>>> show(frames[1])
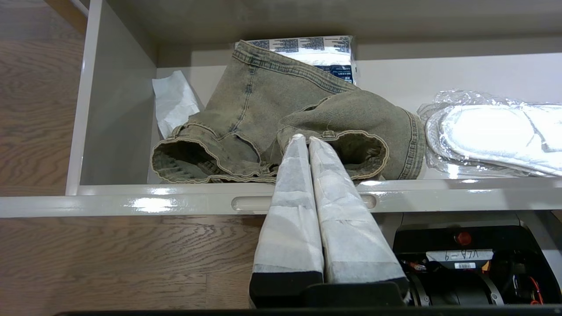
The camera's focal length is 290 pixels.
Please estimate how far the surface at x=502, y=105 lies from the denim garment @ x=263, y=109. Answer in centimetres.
37.5 cm
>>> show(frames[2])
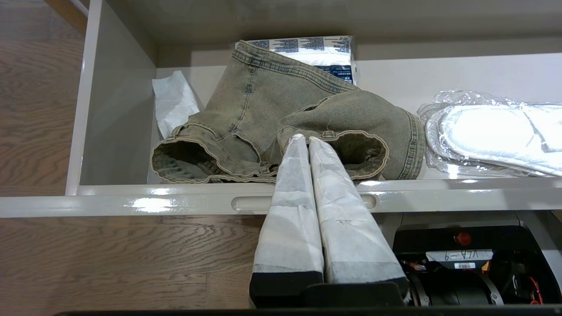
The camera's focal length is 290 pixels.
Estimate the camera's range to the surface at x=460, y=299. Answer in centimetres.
58.5 cm
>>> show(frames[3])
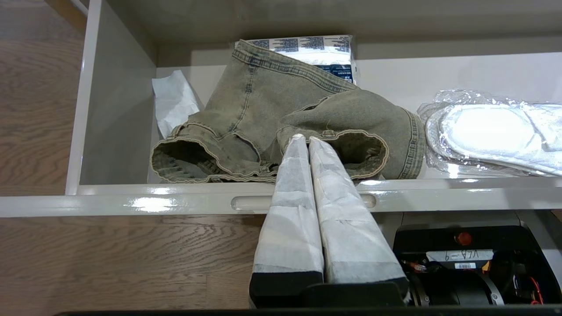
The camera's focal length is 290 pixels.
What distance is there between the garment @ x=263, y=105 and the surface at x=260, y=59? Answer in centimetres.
7.1 cm
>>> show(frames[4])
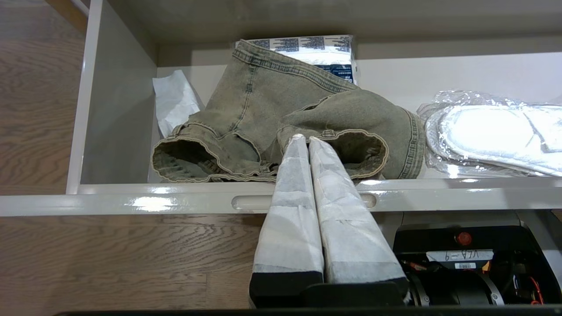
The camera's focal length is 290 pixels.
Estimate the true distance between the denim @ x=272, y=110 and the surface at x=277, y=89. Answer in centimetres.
3.3 cm
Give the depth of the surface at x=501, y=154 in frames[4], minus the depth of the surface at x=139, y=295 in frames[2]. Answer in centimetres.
-40.2 cm
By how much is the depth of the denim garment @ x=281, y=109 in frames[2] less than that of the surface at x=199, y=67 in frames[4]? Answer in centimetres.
6.8 cm
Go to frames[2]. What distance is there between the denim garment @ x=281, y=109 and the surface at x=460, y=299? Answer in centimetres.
53.4 cm
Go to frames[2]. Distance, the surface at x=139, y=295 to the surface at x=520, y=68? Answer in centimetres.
104.4 cm
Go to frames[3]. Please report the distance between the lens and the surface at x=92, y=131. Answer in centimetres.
35.1 cm
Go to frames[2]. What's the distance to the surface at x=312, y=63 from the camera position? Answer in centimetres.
46.0 cm
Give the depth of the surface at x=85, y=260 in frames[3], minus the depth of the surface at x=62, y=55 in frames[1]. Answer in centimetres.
-14.4 cm
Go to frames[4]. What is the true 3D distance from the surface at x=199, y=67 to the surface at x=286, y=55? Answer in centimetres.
16.3 cm
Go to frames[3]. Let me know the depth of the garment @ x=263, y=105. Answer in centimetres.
44.9 cm
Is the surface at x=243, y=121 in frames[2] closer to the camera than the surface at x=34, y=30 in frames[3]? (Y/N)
Y
